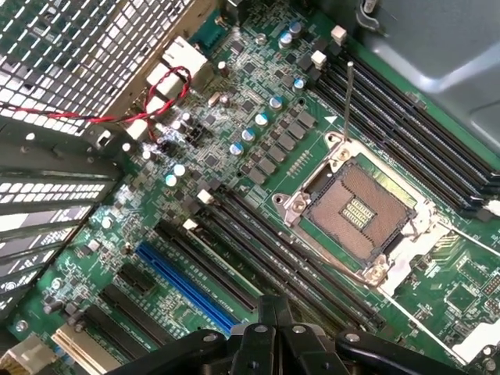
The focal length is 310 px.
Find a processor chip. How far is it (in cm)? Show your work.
Pixel: (356, 212)
Endpoints: (326, 186), (390, 240)
Span in the image = √((390 − 326)² + (240 − 186)²) = 84 px
Actual span ≈ 5.8 cm
Depth = focal length × actual span / span in the image = 310 × 5.8 / 84 = 21.4 cm
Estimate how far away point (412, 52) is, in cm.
19.2
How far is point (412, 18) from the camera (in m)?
0.17
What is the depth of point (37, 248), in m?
0.19
